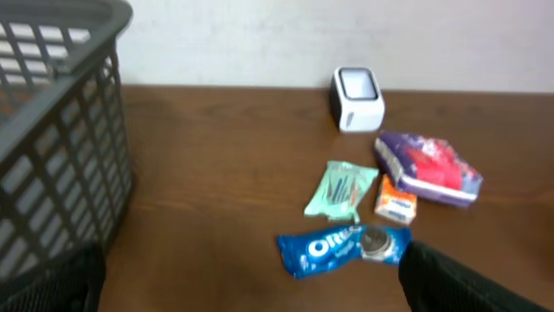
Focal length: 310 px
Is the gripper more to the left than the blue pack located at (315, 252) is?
Yes.

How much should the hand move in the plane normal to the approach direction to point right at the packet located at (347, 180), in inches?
Right by 6.0 in, then down by 7.6 in.

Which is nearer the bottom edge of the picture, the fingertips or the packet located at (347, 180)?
The fingertips.

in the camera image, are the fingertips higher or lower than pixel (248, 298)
Higher.

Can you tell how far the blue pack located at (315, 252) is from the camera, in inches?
~16.1 in.

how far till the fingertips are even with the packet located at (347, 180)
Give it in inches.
~13.7 in.

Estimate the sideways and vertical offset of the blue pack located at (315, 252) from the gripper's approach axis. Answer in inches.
Right by 3.4 in, then down by 9.1 in.

